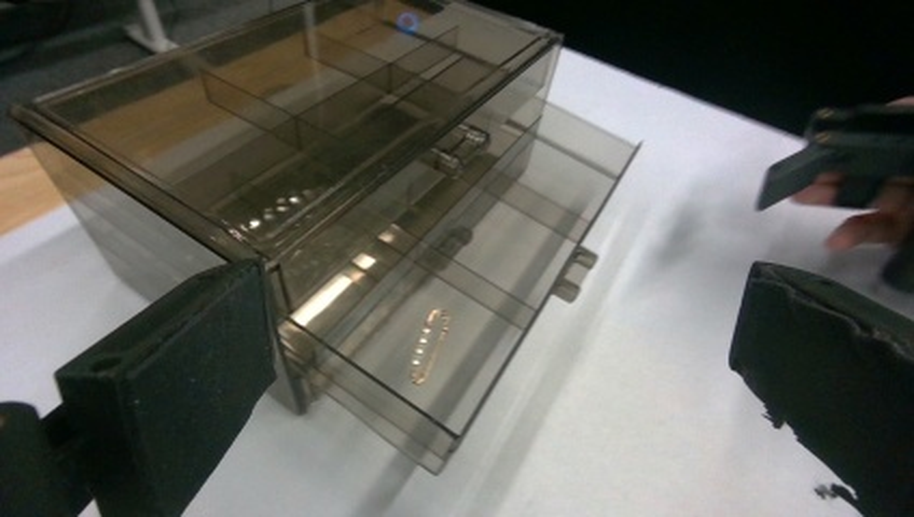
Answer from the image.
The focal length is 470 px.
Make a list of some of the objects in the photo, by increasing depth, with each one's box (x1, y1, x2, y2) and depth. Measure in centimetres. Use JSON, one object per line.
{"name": "transparent brown drawer box", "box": [13, 0, 634, 472], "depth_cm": 19.6}
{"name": "gold hair clip", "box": [410, 308, 451, 386], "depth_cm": 25.2}

